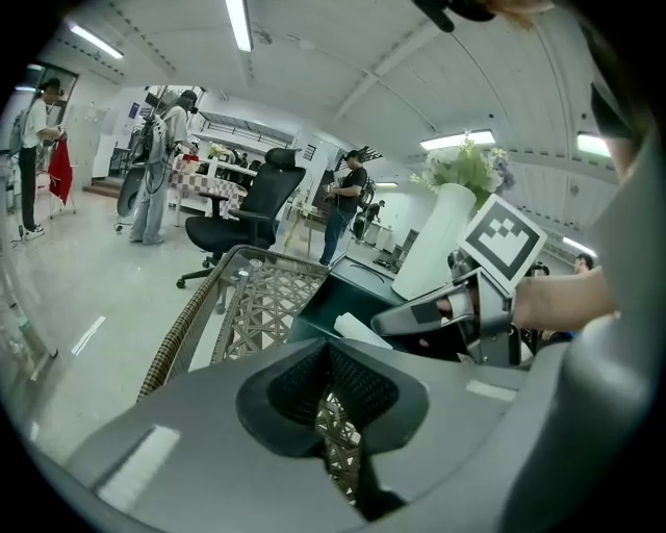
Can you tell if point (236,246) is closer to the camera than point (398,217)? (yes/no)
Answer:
Yes
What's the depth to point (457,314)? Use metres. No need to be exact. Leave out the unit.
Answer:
0.12
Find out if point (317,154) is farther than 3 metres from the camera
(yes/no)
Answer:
Yes
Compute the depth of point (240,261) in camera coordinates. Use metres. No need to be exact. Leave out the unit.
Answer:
0.32
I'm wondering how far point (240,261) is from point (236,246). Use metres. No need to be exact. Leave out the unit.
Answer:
0.06
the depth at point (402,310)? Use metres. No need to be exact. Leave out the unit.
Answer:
0.15
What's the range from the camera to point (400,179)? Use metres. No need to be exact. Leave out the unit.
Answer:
4.57
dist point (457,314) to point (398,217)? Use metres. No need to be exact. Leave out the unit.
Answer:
5.16
